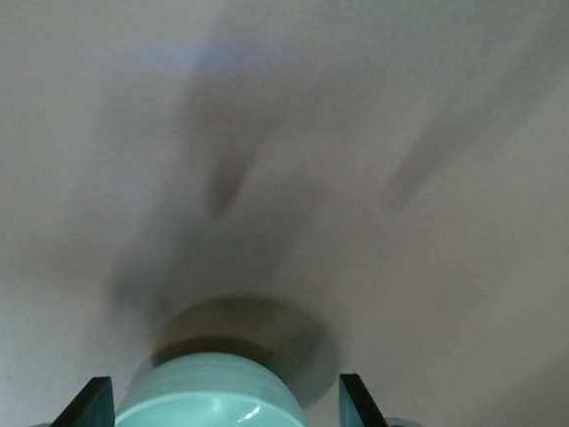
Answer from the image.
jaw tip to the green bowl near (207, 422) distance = 13.7 cm
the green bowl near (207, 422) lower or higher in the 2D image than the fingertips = lower
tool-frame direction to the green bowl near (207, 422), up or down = down
